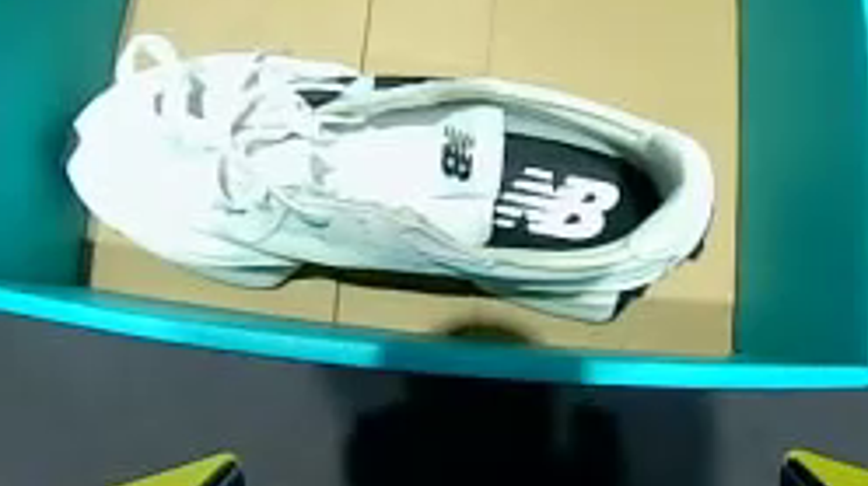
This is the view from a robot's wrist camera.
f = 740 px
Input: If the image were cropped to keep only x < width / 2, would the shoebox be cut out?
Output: yes
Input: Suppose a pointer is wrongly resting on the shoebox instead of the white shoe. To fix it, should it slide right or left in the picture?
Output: left
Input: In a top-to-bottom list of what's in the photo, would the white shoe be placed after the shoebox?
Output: yes
